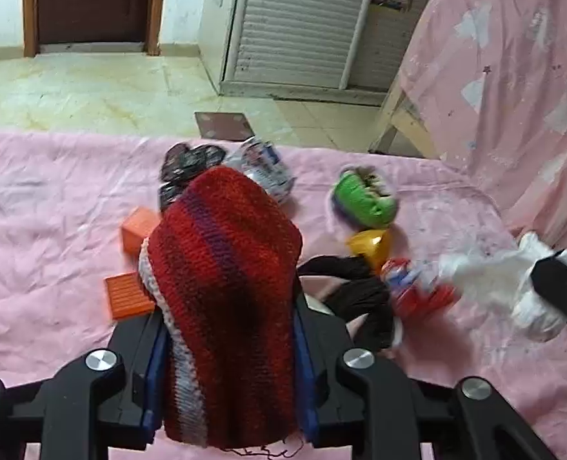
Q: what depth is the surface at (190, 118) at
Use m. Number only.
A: 1.834
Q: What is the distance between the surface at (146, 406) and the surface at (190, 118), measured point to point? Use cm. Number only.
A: 190.4
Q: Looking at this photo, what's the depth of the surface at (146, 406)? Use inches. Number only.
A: 2.7
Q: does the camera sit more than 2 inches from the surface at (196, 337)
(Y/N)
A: Y
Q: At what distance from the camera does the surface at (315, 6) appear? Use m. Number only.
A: 1.858
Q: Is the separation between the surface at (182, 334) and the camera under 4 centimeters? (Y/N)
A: N
